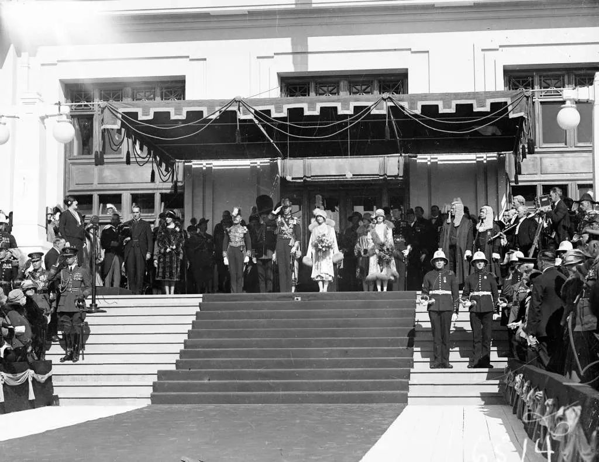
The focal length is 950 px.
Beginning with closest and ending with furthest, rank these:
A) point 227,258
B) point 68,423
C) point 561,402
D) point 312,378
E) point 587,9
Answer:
point 561,402
point 68,423
point 312,378
point 227,258
point 587,9

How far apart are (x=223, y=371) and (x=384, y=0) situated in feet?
42.6

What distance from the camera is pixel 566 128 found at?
713 inches

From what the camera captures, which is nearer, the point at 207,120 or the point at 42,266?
the point at 42,266

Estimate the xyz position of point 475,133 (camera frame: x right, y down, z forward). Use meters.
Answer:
(4.16, -2.31, 22.38)

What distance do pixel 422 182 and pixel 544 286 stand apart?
11837 millimetres

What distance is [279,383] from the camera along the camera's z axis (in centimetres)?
1554

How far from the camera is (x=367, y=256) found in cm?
1977

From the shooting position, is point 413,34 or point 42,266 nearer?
point 42,266

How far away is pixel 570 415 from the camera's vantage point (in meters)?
7.88

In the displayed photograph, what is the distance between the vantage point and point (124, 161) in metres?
26.0

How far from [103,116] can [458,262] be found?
8.33m

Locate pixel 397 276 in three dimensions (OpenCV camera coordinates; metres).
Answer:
(2.01, 0.94, 19.45)

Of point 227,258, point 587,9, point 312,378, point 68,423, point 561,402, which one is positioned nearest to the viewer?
point 561,402

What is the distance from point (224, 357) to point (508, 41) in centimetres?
1293

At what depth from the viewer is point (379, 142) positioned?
23.3 metres

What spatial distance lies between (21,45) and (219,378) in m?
14.2

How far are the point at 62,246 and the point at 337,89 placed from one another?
10.0 m

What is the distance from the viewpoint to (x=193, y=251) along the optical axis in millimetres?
21453

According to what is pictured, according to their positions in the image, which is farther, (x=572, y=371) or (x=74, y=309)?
(x=74, y=309)

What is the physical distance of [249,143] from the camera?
23.8 metres

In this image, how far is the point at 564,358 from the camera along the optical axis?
10961 millimetres

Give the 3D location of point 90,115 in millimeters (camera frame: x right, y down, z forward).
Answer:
(-5727, -3173, 26062)
